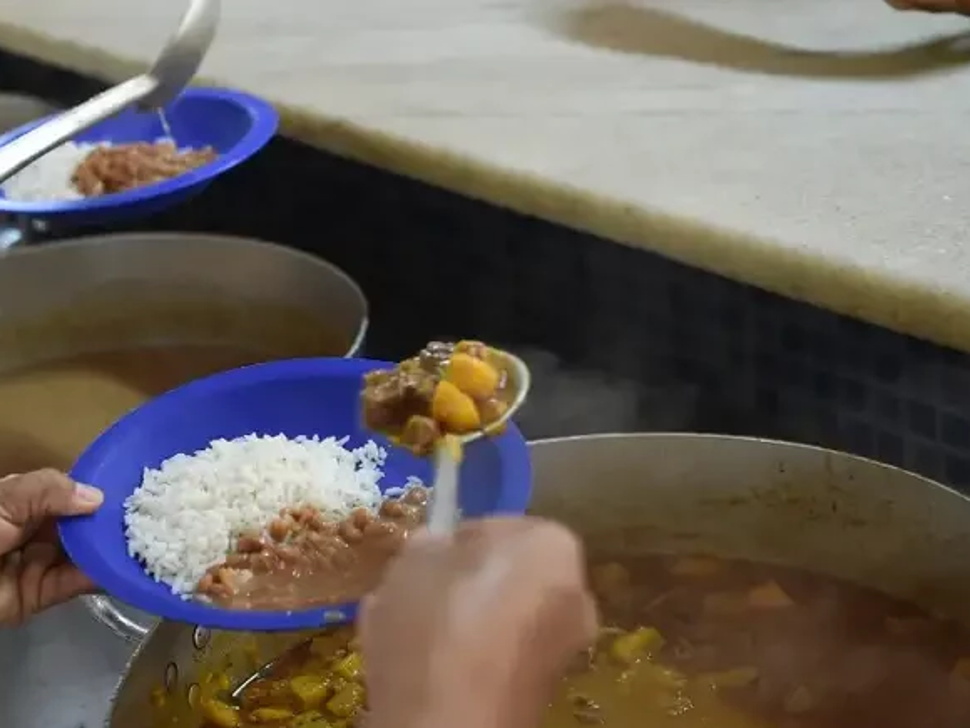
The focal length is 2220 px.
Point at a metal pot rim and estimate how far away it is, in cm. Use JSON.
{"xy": [66, 250], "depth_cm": 140.1}
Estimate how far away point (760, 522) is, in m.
1.101
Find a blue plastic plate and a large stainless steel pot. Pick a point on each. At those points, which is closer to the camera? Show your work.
Blue plastic plate: at (238, 417), depth ≈ 117.9 cm
Large stainless steel pot: at (14, 330), depth ≈ 144.0 cm
Depths: 117.9 < 144.0
Closer: blue plastic plate
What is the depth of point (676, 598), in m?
1.128
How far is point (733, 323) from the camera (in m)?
1.276
